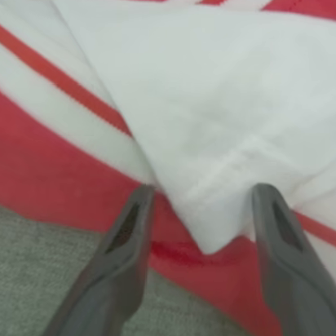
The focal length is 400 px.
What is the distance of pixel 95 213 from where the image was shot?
0.119 m

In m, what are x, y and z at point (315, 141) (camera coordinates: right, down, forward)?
(0.041, -0.007, 0.107)

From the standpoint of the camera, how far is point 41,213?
120 millimetres

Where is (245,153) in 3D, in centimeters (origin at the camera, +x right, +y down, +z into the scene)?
(2.1, -0.4, 10.7)

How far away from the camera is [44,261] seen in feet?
0.394

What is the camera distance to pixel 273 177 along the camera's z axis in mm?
107

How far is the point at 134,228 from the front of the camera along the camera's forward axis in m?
0.092

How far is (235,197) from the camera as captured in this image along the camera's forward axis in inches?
4.19

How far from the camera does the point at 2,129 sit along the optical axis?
11.0cm

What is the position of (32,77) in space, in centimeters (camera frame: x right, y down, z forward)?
(-3.7, -2.5, 11.4)

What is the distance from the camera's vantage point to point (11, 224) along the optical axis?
12.5 centimetres

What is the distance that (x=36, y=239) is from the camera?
123 millimetres
